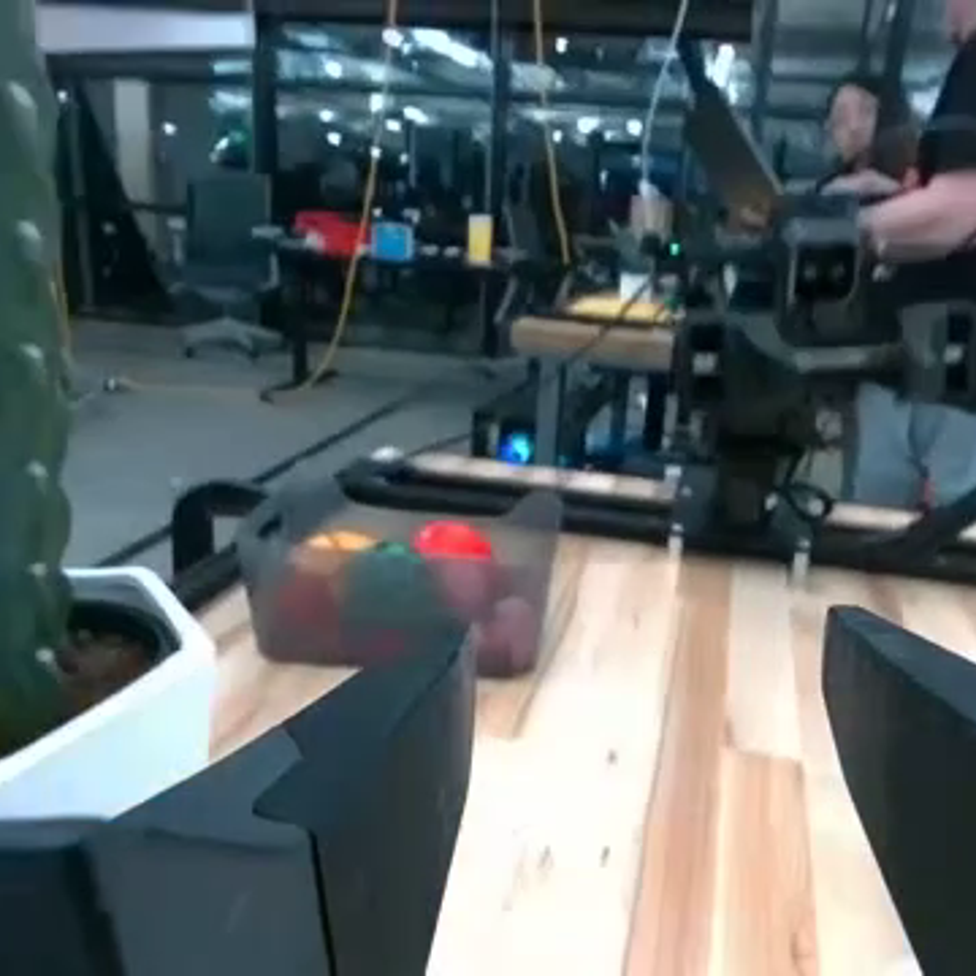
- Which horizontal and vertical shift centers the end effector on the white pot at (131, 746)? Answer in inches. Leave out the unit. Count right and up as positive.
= [-5, -4]
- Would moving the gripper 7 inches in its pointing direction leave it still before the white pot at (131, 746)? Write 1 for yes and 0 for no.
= 0
